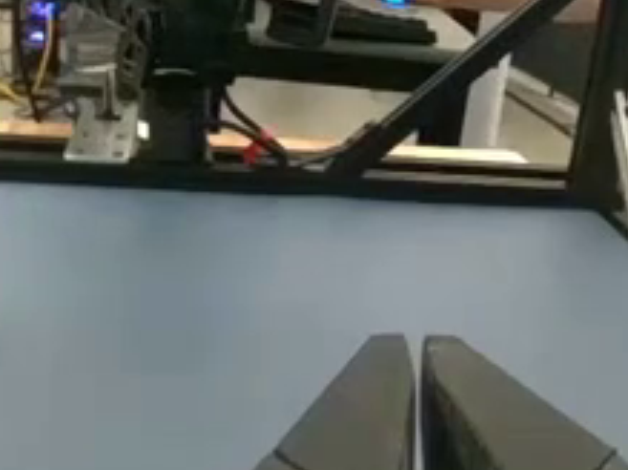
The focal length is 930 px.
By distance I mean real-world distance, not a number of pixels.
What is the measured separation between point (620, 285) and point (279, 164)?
0.29m

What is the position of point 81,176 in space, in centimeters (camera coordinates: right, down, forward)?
(-18.2, -4.6, 73.3)

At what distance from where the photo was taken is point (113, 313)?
20.85 inches

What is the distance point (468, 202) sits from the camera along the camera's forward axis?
78.9cm

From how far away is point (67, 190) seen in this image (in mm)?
713

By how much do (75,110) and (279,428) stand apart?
1.488ft

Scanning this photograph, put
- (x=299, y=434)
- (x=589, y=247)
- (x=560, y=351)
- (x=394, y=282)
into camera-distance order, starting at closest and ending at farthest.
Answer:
(x=299, y=434)
(x=560, y=351)
(x=394, y=282)
(x=589, y=247)

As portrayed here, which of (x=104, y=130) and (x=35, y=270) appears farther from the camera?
(x=104, y=130)

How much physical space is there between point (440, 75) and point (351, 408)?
68.8 centimetres

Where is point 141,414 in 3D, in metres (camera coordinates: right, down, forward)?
(-0.080, 0.083, 0.437)

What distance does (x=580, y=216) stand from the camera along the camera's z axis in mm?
781

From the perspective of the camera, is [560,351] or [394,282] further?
[394,282]

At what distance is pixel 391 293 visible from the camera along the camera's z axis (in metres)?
0.59

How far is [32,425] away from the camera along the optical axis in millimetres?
419

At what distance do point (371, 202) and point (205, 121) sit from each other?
150mm

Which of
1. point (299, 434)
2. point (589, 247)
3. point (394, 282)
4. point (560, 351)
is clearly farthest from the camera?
point (589, 247)

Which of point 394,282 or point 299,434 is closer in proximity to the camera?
point 299,434

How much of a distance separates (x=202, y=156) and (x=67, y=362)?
31.2 cm

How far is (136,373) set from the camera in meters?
0.47

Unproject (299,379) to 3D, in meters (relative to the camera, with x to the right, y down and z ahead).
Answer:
(-0.007, 0.074, 0.481)

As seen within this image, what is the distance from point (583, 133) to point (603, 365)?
1.002 ft

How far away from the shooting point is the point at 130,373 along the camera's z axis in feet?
1.54

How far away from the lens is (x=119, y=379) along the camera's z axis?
18.24 inches
